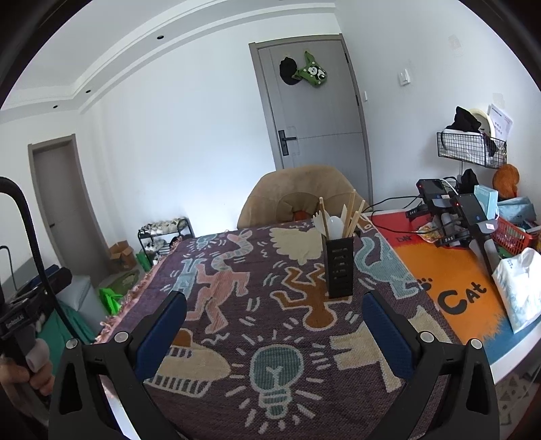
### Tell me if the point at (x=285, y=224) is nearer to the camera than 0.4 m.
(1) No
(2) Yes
1

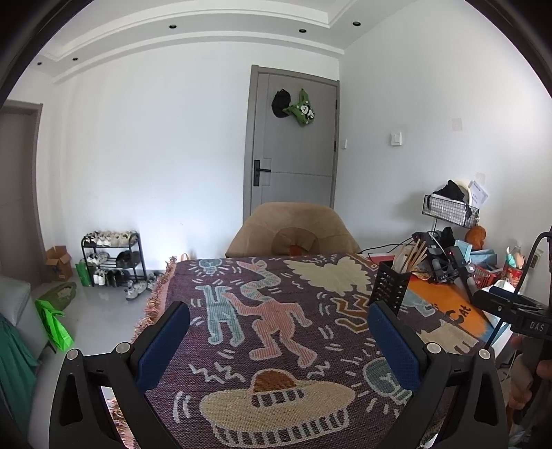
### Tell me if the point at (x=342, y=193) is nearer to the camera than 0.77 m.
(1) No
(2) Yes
1

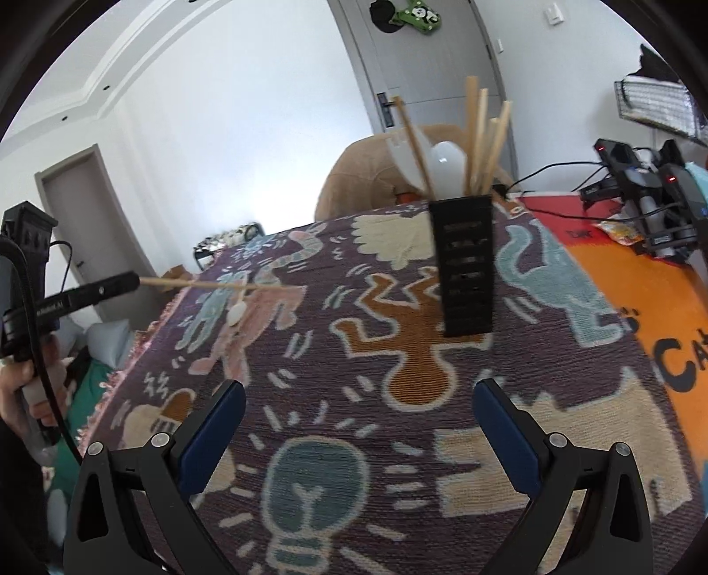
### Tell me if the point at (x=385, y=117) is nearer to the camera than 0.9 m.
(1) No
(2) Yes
1

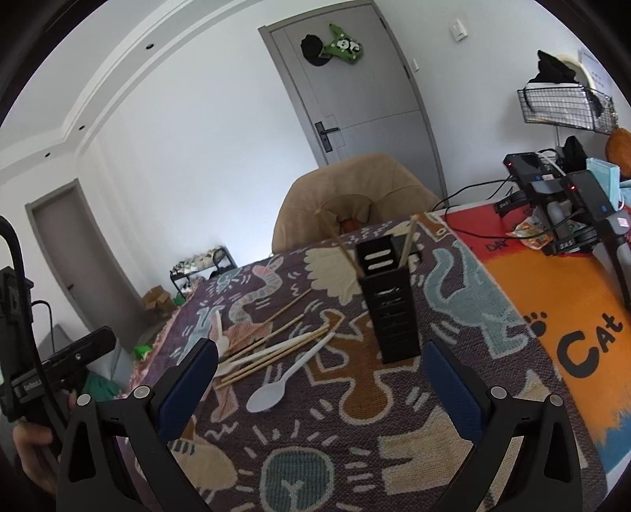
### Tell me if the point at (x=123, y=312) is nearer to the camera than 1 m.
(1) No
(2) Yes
1

